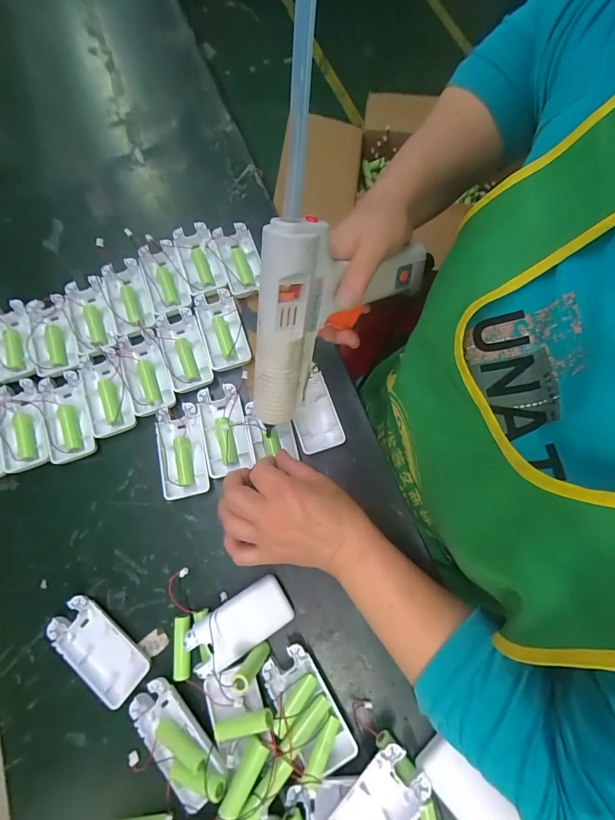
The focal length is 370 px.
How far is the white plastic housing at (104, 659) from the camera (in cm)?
33.4
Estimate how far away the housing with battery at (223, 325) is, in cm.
41.8
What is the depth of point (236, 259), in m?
0.42
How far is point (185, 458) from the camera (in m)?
0.37
